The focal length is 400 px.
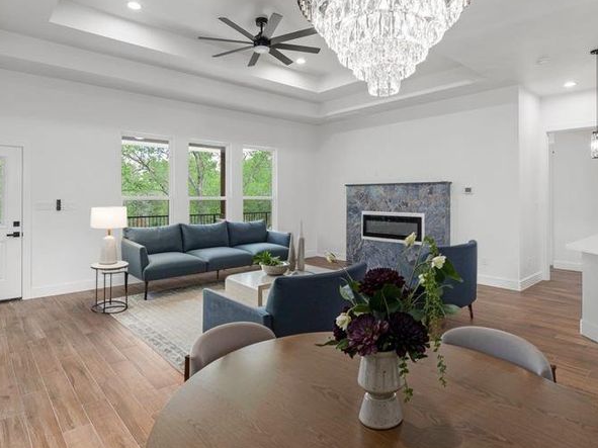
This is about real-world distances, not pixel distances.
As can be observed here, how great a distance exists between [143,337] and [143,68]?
11.4 feet

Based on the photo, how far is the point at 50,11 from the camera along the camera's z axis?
11.8 feet

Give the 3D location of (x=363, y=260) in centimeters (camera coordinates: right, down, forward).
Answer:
(118, 65, 746)

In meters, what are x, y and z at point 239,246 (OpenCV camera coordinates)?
(-0.98, 0.34, 6.46)

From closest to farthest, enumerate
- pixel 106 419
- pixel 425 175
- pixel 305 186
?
pixel 106 419 → pixel 425 175 → pixel 305 186

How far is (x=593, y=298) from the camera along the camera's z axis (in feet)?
12.7

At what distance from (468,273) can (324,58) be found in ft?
11.6

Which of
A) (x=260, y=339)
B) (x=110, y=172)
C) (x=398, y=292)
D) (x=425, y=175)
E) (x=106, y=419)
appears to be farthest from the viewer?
(x=425, y=175)

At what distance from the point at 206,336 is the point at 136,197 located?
4.68 meters

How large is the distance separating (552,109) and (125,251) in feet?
21.5

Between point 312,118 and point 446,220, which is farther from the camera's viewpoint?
point 312,118

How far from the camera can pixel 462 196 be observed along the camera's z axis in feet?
20.3

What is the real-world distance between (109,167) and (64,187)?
2.13 ft

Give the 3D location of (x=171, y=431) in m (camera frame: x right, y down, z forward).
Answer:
(-0.34, 0.55, 1.09)

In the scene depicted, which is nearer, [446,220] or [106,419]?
[106,419]

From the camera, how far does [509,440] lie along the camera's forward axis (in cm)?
107

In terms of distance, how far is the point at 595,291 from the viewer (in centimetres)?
386

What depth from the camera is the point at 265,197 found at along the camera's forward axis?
7.62m

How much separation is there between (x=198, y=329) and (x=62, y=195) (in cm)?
278

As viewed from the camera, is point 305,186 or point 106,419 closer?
point 106,419

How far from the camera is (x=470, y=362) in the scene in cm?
157

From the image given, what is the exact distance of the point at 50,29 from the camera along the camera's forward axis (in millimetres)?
4014

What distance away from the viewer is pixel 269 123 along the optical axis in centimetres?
741
